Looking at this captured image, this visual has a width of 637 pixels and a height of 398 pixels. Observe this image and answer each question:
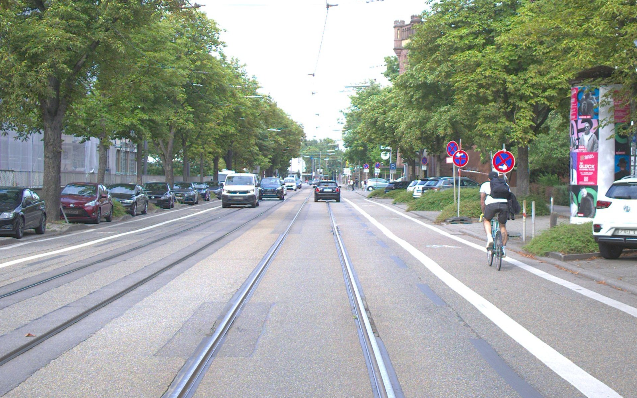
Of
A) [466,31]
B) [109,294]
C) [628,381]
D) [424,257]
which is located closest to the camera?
[628,381]

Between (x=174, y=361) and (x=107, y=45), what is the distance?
94.6ft

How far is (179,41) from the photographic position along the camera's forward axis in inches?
2255

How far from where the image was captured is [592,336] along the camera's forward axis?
11467 mm

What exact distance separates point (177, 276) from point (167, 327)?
6197mm

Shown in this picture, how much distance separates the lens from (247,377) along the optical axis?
344 inches

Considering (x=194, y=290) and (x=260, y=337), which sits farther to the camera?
(x=194, y=290)

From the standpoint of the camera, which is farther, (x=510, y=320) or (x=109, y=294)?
(x=109, y=294)

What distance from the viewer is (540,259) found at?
2307 centimetres

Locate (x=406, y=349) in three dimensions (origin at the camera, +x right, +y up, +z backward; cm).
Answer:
(79, -134, -1028)

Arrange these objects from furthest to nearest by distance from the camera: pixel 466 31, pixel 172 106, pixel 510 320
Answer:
pixel 172 106 → pixel 466 31 → pixel 510 320

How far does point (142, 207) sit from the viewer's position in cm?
5054

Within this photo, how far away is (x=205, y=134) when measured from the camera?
76664 millimetres

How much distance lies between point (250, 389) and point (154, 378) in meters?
0.82

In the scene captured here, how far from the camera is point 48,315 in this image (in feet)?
41.1

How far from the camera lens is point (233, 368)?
9101 mm

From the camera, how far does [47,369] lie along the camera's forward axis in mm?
8998

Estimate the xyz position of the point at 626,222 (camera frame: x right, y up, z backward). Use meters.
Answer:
(5.77, -0.45, -21.52)

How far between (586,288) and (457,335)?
6025 mm

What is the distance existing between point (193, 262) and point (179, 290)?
17.6 feet

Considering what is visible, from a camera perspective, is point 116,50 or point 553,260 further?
point 116,50

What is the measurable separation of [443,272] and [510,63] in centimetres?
2350

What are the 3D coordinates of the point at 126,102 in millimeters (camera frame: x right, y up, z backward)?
(-8115, 4081, -48525)
